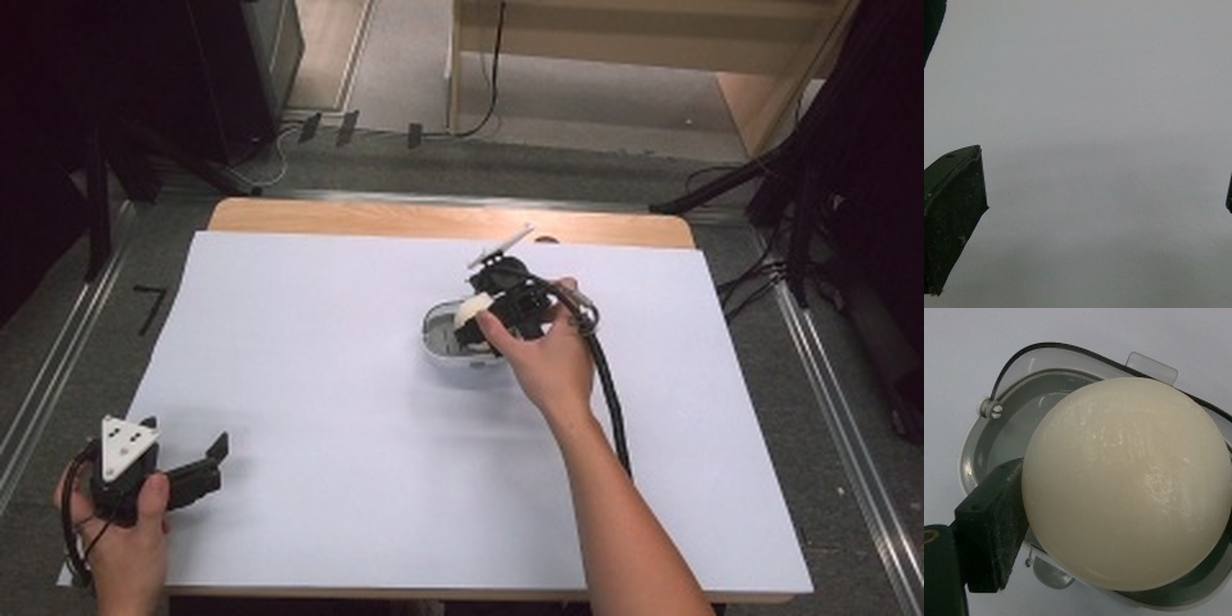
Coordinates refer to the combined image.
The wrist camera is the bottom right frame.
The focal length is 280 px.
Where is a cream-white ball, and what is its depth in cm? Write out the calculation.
Location: (1127, 481)
Edges: (1052, 408), (1203, 559)
Span in the image = √((1203 - 1052)² + (559 - 408)²) = 214 px
Physical span ≈ 6.2 cm
Distance = focal length × physical span / span in the image = 280 × 6.2 / 214 = 8.1 cm
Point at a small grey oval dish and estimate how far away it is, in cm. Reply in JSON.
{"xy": [990, 436], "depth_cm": 13.4}
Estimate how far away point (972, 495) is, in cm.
7.3
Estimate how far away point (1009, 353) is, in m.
0.19
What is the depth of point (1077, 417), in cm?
7.8
